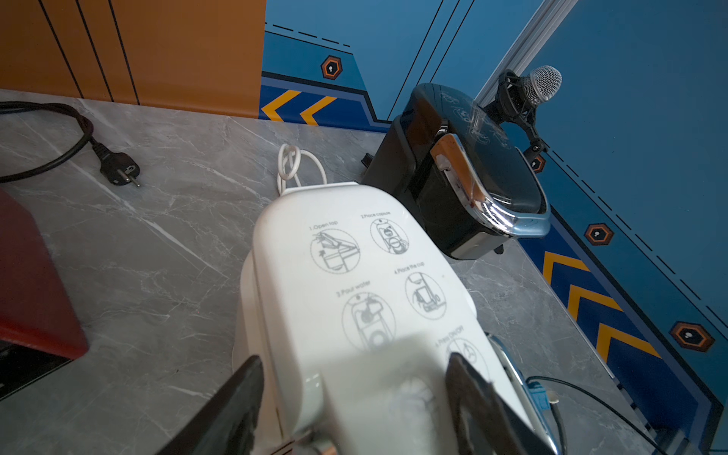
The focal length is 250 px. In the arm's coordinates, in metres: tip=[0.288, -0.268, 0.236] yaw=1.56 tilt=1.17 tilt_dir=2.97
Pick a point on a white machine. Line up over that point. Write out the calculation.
White machine: at (357, 308)
Going straight down, the gripper lands at: (356, 367)
Error right in the image ≈ -0.001 m
Error up in the image ≈ 0.019 m
Image right, in the arm's axes = (cos(yaw), sin(yaw)) = (cos(1.56), sin(1.56)) = (0.011, 1.000)
Image up, in the arm's axes = (-sin(yaw), cos(yaw)) = (-1.000, 0.011)
Move = error right × image right + error up × image up = -0.001 × (0.011, 1.000) + 0.019 × (-1.000, 0.011) = (-0.019, -0.001) m
New position = tip + move = (0.288, -0.268) + (-0.019, -0.001) = (0.269, -0.269) m
Length of the move = √((-0.019)² + (-0.001)²) = 0.019 m
Lined up to begin with (within 0.02 m)? 0.019 < 0.02, so yes
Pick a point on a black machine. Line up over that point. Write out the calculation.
Black machine: at (448, 163)
Going straight down, the gripper lands at: (356, 367)
Error right in the image ≈ 0.097 m
Error up in the image ≈ 0.168 m
Image right, in the arm's axes = (cos(yaw), sin(yaw)) = (cos(1.56), sin(1.56)) = (0.011, 1.000)
Image up, in the arm's axes = (-sin(yaw), cos(yaw)) = (-1.000, 0.011)
Move = error right × image right + error up × image up = 0.097 × (0.011, 1.000) + 0.168 × (-1.000, 0.011) = (-0.167, 0.099) m
New position = tip + move = (0.288, -0.268) + (-0.167, 0.099) = (0.121, -0.169) m
Length of the move = √((-0.167)² + 0.099²) = 0.194 m
Lined up to begin with (within 0.02 m)? 0.194 ≥ 0.02, so no
